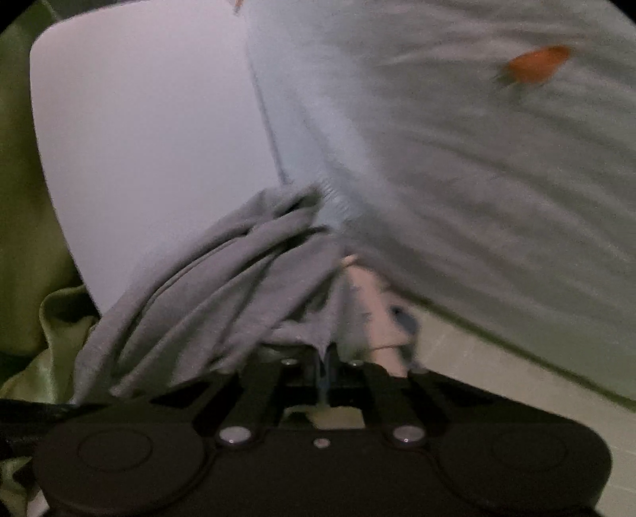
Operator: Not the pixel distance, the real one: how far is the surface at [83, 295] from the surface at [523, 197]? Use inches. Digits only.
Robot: 22.4
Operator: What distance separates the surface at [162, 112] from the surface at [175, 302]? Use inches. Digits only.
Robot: 14.2
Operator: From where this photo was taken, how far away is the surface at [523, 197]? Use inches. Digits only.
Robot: 8.3
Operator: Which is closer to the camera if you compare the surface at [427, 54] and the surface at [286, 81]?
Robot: surface at [427, 54]
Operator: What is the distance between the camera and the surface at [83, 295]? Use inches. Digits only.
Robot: 13.3
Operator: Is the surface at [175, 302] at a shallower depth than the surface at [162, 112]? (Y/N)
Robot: Y
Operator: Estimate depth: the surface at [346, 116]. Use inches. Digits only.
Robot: 12.8
